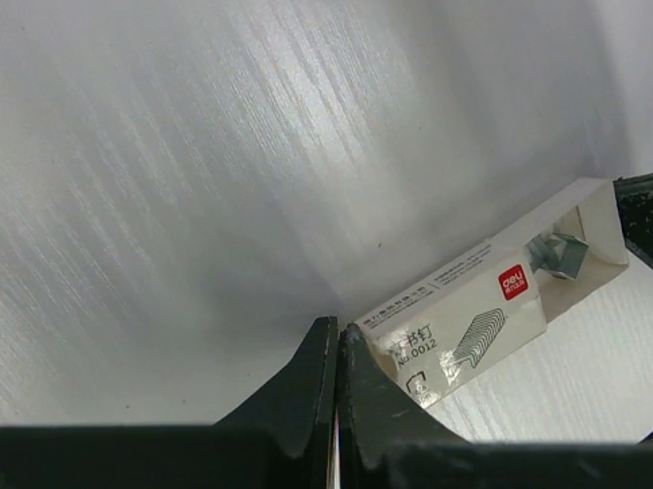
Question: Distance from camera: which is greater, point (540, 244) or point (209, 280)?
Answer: Point (540, 244) is farther.

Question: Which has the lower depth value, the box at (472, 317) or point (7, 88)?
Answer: I'd say point (7, 88).

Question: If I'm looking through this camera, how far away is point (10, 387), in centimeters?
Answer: The camera is 12.4 centimetres from point (10, 387).

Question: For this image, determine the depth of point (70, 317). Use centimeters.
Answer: Depth: 12.5 centimetres.

